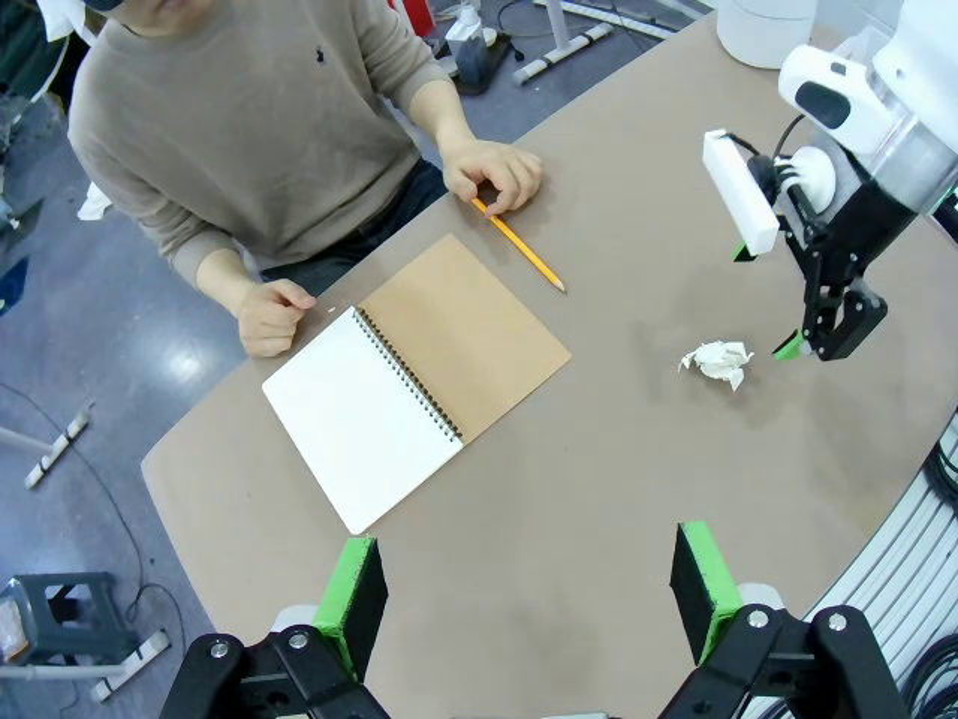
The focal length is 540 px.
left or right: which way does the notebook go to reach the paper at (720, 360)? Return JSON. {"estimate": "right"}
Hey, can you tell me if the notebook is narrower than 100 mm? Return JSON. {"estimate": false}
